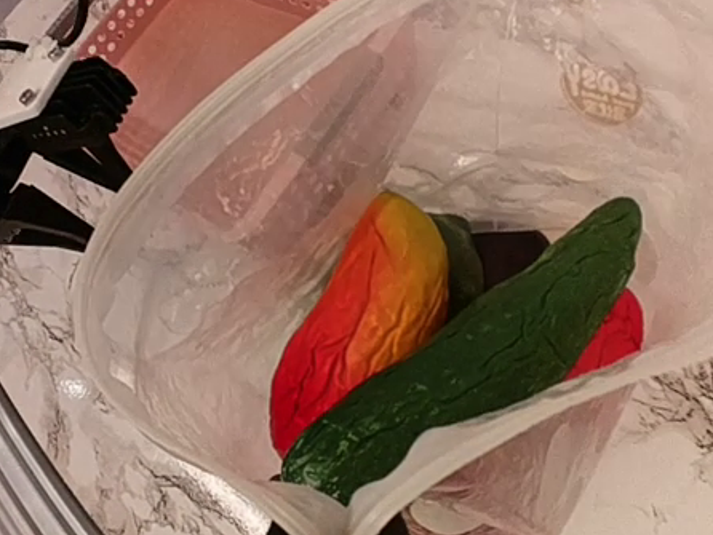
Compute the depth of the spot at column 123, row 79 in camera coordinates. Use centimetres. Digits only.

20.1

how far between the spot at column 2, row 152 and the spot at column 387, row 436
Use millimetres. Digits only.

220

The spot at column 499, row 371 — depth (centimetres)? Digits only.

14.8

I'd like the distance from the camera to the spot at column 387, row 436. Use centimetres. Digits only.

13.8

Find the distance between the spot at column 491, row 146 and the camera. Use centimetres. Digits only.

35.2

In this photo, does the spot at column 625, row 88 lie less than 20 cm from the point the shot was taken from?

Nope.

